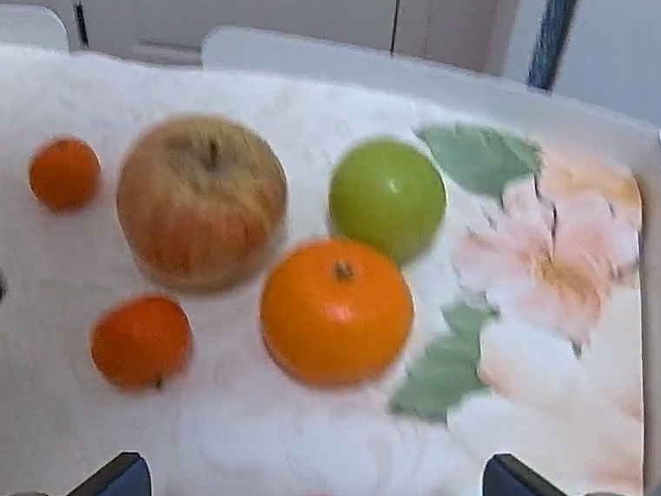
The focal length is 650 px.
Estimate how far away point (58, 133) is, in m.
0.345
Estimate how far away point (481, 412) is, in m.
0.246
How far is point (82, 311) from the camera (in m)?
0.269
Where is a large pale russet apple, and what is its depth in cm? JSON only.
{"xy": [201, 186], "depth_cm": 23.6}
